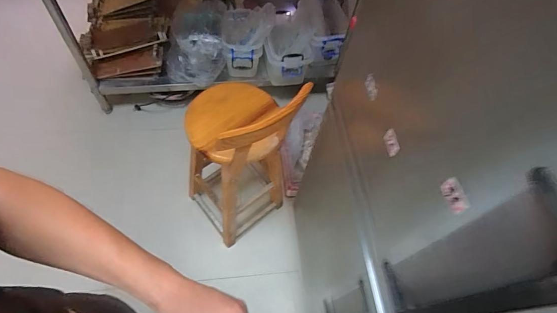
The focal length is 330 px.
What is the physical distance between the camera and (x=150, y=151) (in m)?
1.696

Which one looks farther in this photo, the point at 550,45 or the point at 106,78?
the point at 106,78

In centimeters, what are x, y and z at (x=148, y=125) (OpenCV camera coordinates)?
(-68.0, -16.2, 171.6)

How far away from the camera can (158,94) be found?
66.16 inches

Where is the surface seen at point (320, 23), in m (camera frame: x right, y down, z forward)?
(0.197, -0.634, 1.607)

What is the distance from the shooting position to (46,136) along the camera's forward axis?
5.653 feet

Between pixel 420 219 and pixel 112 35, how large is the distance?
162.7cm

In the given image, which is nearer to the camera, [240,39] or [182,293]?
[182,293]

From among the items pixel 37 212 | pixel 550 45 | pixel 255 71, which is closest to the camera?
pixel 37 212

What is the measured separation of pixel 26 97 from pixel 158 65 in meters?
0.774

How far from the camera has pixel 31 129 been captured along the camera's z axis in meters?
1.717

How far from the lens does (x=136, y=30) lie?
168.7 cm

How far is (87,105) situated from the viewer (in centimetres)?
169.3

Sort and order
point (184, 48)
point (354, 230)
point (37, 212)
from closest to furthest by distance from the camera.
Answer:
1. point (37, 212)
2. point (354, 230)
3. point (184, 48)

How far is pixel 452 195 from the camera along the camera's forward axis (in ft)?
1.261

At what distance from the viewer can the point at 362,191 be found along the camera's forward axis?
115.4 cm

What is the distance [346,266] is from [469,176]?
0.457m

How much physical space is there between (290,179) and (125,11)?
49.65 inches

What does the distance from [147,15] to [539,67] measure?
1.720 m

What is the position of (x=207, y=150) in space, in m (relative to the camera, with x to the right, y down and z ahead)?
(-0.206, -0.017, 0.958)

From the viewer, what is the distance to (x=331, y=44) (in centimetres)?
164.5

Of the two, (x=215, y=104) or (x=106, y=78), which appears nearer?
(x=215, y=104)

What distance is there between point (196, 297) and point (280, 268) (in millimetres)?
1087
